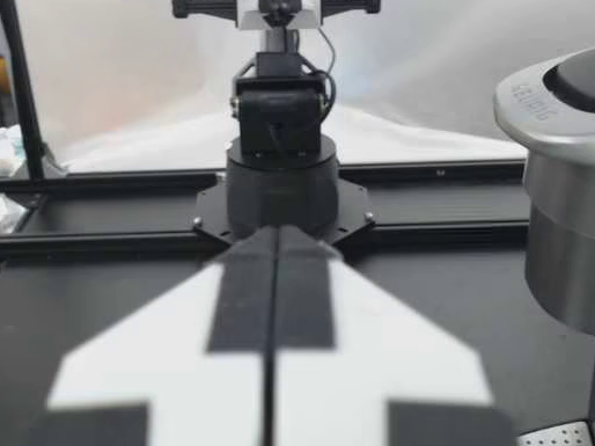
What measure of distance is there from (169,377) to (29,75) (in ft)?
3.039

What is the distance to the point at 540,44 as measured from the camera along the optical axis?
93.9 cm

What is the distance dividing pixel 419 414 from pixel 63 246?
760 millimetres

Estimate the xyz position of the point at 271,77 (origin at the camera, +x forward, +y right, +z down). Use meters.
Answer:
(0.710, -0.025, -0.139)

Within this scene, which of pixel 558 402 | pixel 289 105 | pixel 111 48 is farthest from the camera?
pixel 111 48

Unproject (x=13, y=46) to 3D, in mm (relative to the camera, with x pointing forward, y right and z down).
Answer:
(884, -342, -213)

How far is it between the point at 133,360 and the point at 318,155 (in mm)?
668

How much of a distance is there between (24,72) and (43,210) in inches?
6.91

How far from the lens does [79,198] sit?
910mm

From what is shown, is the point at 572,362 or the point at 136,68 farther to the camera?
the point at 136,68

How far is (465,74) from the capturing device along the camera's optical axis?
982mm

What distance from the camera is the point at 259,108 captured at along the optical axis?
707 mm

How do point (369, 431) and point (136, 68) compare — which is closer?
point (369, 431)

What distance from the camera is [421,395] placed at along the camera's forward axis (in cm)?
6.9

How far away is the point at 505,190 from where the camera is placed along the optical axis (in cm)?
91.2

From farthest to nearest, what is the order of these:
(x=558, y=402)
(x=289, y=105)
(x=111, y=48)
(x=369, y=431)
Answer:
1. (x=111, y=48)
2. (x=289, y=105)
3. (x=558, y=402)
4. (x=369, y=431)

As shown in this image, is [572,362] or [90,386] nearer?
[90,386]

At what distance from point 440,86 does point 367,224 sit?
12.05 inches

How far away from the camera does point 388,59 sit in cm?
100.4

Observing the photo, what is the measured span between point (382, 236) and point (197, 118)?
1.057ft

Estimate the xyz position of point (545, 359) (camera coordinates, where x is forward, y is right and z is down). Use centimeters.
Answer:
(61.1, 20.4, 11.2)

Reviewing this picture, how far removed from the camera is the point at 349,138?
102.5 centimetres

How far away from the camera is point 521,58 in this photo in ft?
3.126
